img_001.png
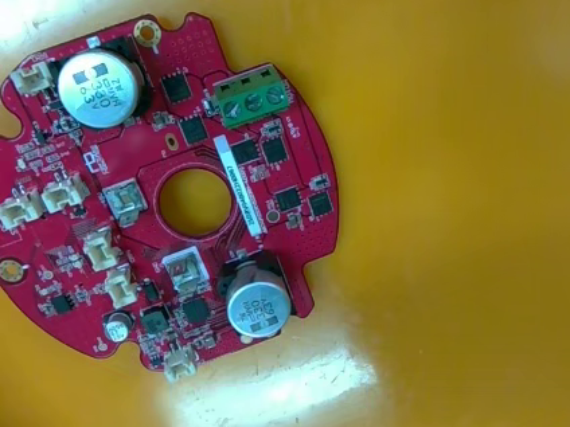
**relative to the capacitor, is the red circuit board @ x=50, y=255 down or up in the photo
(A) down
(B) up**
(A) down

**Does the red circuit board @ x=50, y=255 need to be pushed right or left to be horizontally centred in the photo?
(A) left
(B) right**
(B) right

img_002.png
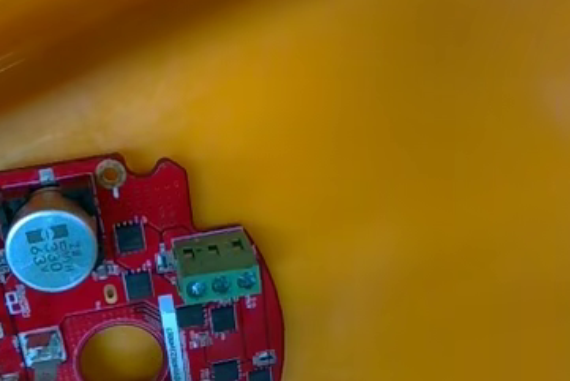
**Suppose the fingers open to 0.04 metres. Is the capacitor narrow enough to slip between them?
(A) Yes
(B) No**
(A) Yes

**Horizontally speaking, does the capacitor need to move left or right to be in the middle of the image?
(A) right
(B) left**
(A) right

